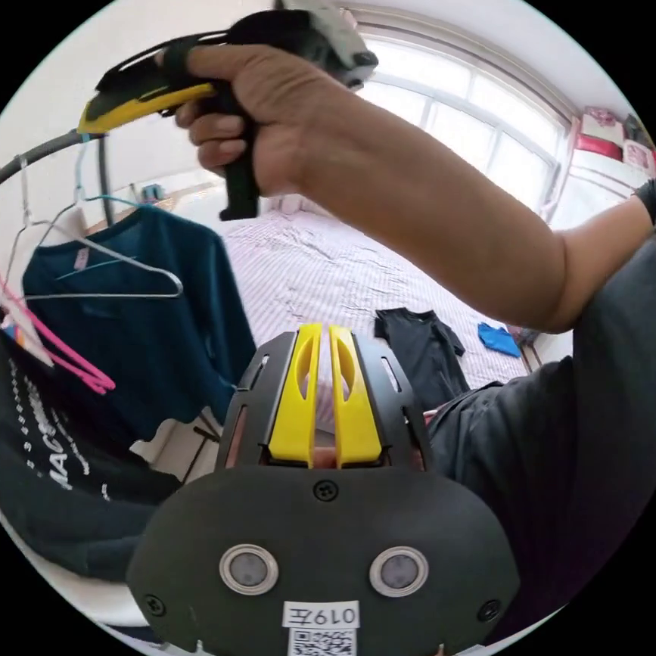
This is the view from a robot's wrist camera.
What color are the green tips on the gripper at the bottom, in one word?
Yellow

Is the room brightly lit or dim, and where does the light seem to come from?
Bright, from the window

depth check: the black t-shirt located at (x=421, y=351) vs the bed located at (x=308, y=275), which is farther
That would be the bed.

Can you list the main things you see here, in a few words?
Bed, hanging clothes, hangers, window, arm, grippers

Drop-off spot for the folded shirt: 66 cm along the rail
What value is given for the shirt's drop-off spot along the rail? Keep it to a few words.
66 cm

